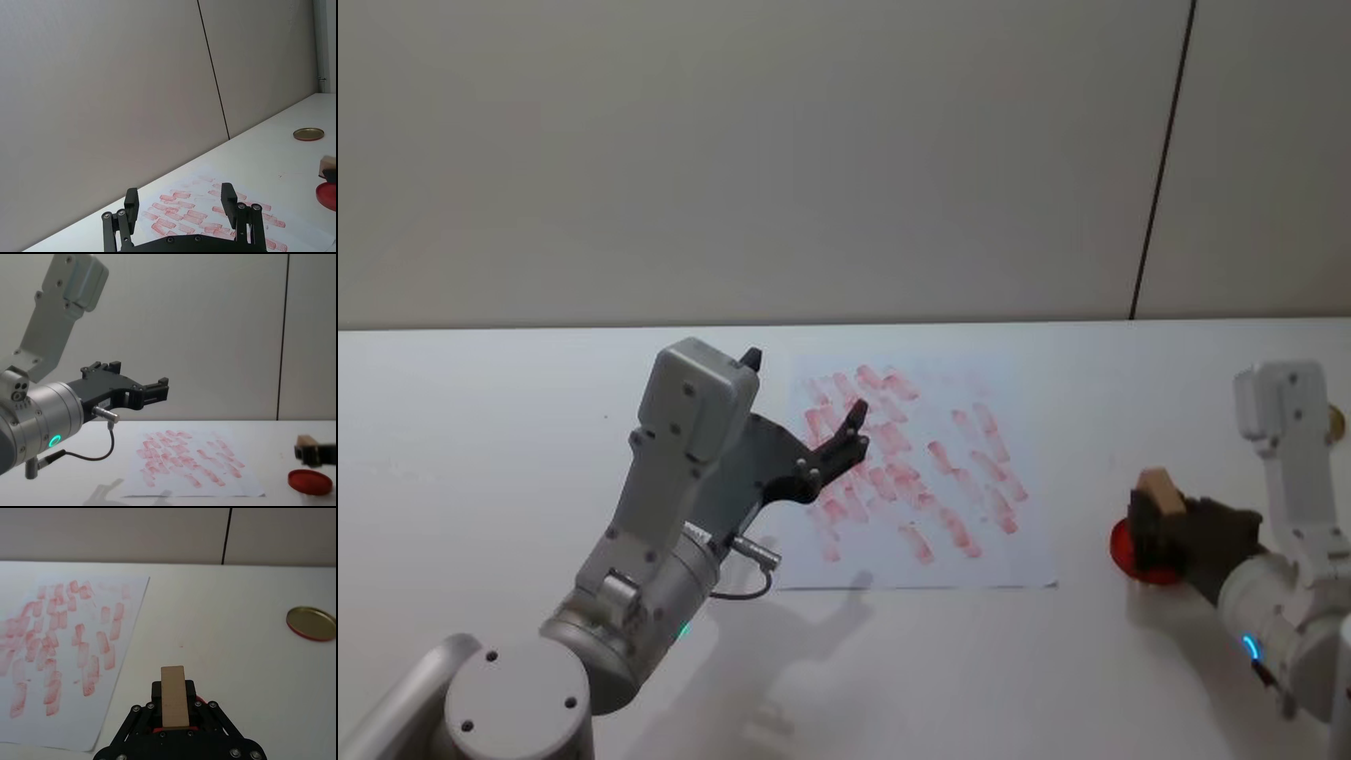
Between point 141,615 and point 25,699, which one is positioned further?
point 141,615

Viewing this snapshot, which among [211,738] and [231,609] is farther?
[231,609]

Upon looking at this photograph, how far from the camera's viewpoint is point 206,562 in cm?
38.3

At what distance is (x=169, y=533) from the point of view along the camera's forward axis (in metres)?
0.357

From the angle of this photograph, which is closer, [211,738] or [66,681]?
[211,738]

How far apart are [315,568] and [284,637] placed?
172mm

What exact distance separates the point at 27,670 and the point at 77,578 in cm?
18.4

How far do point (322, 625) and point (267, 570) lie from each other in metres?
0.130

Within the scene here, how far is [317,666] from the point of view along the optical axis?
23.6 centimetres

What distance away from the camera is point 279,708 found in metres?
0.207

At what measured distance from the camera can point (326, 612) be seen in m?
0.281

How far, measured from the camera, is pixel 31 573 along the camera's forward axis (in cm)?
38.4

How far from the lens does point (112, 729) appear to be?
0.662 ft

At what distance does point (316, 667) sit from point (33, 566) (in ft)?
1.624

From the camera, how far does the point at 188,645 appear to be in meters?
0.264

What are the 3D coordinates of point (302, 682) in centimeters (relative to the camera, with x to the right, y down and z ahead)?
(14.6, 5.3, 22.4)

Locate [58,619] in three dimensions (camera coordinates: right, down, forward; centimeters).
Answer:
(-16.4, -2.3, 30.4)

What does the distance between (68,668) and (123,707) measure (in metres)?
0.089

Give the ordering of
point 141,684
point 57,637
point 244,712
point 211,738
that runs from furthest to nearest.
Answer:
point 57,637 → point 141,684 → point 244,712 → point 211,738

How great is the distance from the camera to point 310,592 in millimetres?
312

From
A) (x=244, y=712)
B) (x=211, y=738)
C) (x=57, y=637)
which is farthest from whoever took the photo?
(x=57, y=637)

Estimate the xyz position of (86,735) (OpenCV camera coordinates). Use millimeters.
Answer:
(-80, 98, 199)

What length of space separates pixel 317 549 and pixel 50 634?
44.3 centimetres
